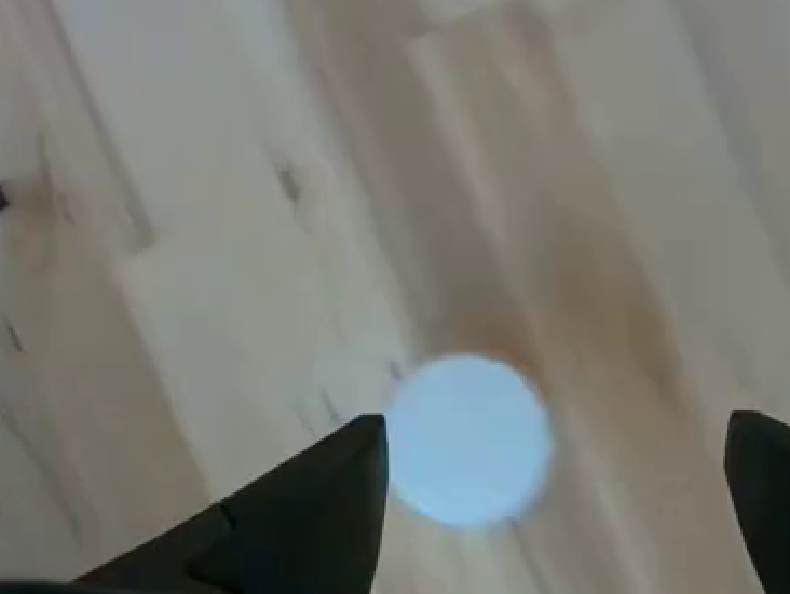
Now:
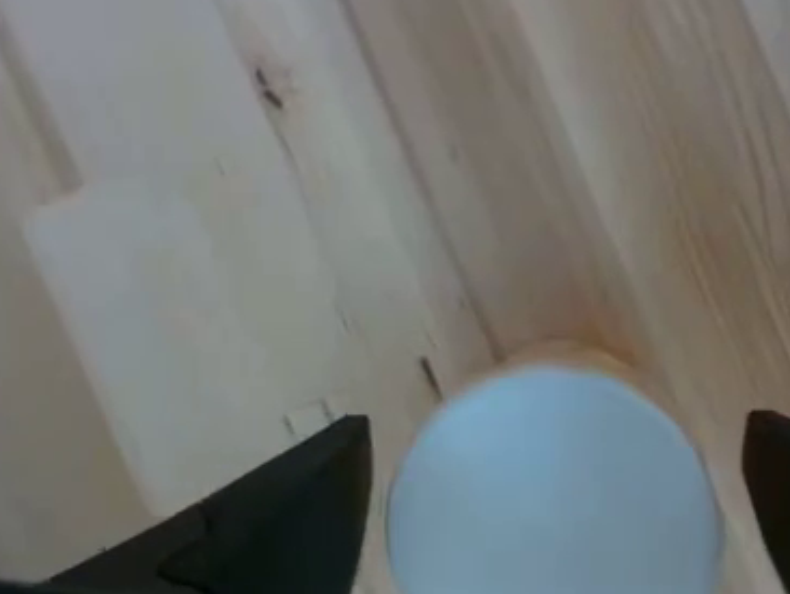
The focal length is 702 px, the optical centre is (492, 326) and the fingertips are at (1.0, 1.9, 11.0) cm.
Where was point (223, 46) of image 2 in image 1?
[260, 159]
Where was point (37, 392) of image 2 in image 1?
[121, 385]
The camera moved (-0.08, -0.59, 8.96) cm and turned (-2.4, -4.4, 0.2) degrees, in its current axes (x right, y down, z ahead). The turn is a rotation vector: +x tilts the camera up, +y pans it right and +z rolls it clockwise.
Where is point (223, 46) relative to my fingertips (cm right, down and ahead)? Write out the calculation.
In image 1: (260, 159)
Lens distortion: small
Without the rotation = (260, 159) rotated by (2.4, 4.4, -0.2) degrees = (316, 132)
Disparity in x = 316 - 223 = 93 px
Pixels from centre = 316 - 492 = -176 px
Depth = (focal length * move right - pixels from centre * move ahead) / disparity = (702 * (-0.08) - (-176) * 8.96) / 93 = (-56.16 - (-1576.96)) / 93 = 1520.8 / 93 = 16.4 cm
Right of the camera = (x - centre x) * depth / focal length = (223 - 492) * 16.4 / 702 = -6.3 cm
Down from the camera = (y - centre y) * depth / focal length = (46 - 326) * 16.4 / 702 = -6.5 cm
From the fingertips = (right, down, depth) - fingertips = (-6.3, -6.5, 16.4) - (1.0, 1.9, 11.0) = (-7.3, -8.4, 5.4) cm
Would the fingertips close on that exact spot? no
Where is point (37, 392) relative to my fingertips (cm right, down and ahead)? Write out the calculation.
In image 1: (121, 385)
Lens distortion: small
Without the rotation = (121, 385) rotated by (2.4, 4.4, -0.2) degrees = (188, 355)
Disparity in x = 188 - 37 = 151 px
Pixels from centre = 188 - 492 = -304 px
Depth = (focal length * move right - pixels from centre * move ahead) / disparity = (702 * (-0.08) - (-304) * 8.96) / 151 = (-56.16 - (-2723.84)) / 151 = 2667.68 / 151 = 17.7 cm
Right of the camera: about -11.7 cm
Down from the camera: about 1.7 cm
From the fingertips = (right, down, depth) - fingertips = (-11.7, 1.7, 17.7) - (1.0, 1.9, 11.0) = (-12.7, -0.2, 6.7) cm
Would the fingertips close on that exact spot? no
